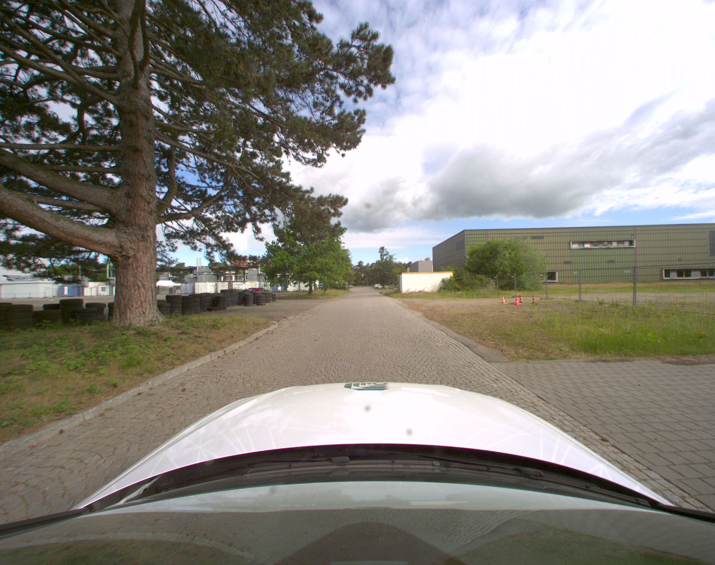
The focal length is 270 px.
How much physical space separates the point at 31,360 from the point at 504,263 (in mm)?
34126

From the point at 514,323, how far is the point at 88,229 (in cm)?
1273

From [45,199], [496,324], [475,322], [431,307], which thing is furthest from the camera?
[431,307]

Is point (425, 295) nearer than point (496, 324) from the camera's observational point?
No

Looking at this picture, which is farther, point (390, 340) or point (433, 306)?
point (433, 306)

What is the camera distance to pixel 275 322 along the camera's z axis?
10.8m

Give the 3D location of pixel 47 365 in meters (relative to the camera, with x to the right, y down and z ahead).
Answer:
(-5.33, 1.41, 4.53)

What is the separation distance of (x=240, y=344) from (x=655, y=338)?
32.9 feet

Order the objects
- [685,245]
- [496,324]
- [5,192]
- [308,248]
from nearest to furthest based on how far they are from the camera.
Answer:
[5,192], [496,324], [308,248], [685,245]

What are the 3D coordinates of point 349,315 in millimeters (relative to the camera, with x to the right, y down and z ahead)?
(-655, 1687, 13217)

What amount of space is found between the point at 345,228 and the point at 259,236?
20572 millimetres

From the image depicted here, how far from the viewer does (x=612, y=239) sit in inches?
1788

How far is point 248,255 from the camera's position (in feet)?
48.7

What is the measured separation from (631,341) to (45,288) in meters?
104

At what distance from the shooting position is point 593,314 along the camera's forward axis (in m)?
10.3

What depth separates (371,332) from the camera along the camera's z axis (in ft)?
27.6

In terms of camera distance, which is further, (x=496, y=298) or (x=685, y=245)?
(x=685, y=245)

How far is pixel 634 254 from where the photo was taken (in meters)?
45.6

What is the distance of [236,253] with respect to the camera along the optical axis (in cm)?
1427

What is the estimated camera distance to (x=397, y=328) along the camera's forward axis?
29.9ft

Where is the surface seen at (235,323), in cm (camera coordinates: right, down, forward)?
(-424, 141, 890)

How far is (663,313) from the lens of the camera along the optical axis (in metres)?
10.2

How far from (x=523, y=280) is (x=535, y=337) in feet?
83.3
